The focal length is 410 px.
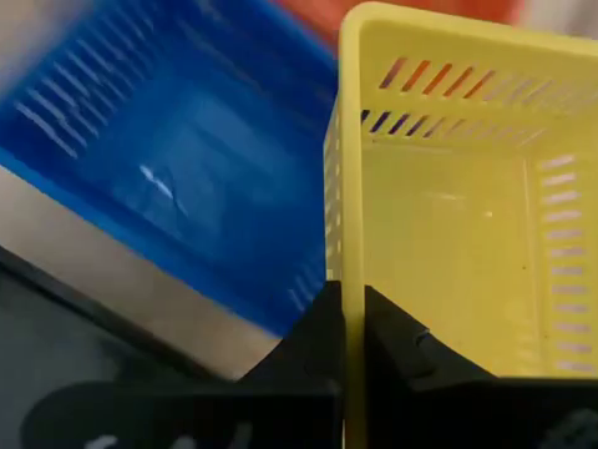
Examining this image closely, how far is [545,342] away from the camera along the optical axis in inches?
6.26

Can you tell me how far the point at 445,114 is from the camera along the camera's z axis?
5.55 inches

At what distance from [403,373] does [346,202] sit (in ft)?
0.13

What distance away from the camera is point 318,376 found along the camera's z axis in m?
0.06

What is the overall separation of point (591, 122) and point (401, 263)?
86 mm

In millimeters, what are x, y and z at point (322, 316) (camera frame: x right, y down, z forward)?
(5, 19, 83)

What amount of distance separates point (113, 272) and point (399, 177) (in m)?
0.14

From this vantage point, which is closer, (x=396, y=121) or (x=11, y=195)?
(x=396, y=121)

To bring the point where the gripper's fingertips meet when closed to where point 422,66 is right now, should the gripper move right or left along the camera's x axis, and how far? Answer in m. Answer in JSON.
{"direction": "right", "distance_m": 0.022}

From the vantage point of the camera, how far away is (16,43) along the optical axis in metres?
0.20

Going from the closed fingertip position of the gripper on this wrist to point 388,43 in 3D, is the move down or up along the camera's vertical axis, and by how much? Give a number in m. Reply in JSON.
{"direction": "up", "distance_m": 0.069}

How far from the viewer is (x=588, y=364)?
0.15m

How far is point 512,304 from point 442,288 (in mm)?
32

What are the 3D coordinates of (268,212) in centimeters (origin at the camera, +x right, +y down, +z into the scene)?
(-1.6, -0.6, 22.1)

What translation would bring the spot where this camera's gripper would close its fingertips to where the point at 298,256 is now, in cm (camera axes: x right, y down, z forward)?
(-1.5, -0.2, 11.4)

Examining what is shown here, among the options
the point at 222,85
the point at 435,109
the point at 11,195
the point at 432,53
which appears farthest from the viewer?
the point at 222,85

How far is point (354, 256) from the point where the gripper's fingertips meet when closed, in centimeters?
2.3

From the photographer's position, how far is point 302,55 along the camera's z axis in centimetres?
18.6

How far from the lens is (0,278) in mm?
185

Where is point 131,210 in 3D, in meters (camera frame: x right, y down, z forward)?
(-0.081, -0.007, 0.200)

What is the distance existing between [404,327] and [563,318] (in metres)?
0.12

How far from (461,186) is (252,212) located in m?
0.11

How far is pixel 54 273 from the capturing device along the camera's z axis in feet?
0.63

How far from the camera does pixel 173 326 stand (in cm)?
20.3

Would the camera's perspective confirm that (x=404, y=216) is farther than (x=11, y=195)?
No

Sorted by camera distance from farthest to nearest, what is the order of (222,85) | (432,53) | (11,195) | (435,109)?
(222,85)
(11,195)
(435,109)
(432,53)
